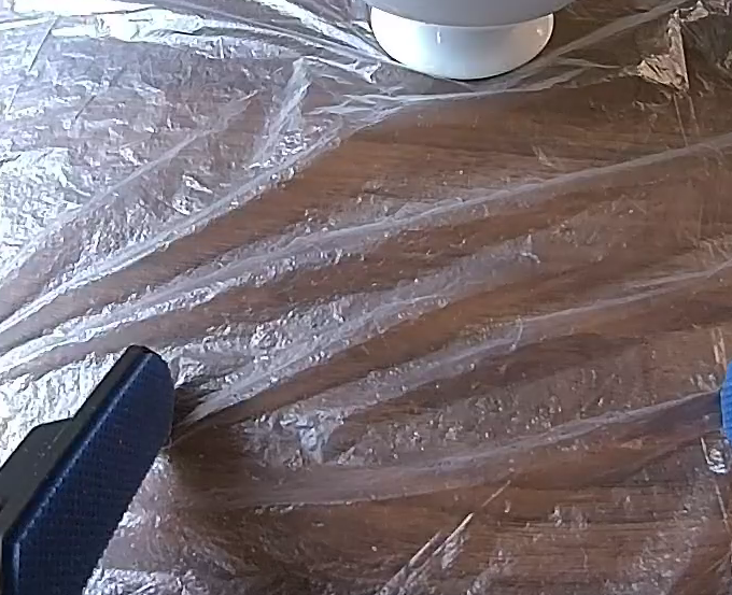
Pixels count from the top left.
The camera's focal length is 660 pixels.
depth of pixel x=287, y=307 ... 12 centimeters
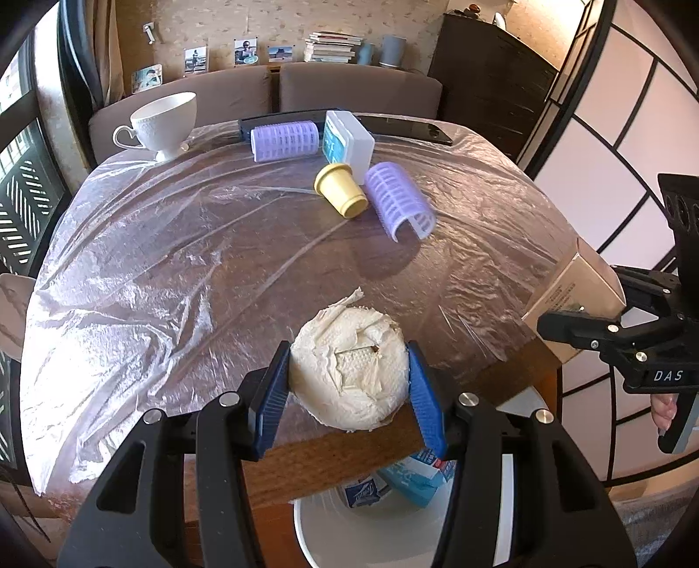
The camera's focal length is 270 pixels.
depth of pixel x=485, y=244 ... 22 centimeters
